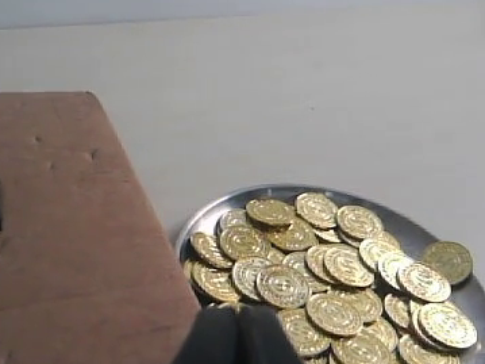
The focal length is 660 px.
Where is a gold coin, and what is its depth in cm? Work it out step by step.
Position in the image: (283, 286)
Edges: (257, 286), (308, 286)
Apparent span = 308 - 257 = 51 px
Physical span ~ 3.3 cm
Distance from the camera = focal length * physical span / apparent span = 660 * 3.3 / 51 = 42.7 cm
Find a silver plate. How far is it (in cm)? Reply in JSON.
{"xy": [480, 363], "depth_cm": 38.3}
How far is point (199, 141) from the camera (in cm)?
55.0
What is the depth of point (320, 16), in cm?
86.8
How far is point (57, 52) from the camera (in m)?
0.641
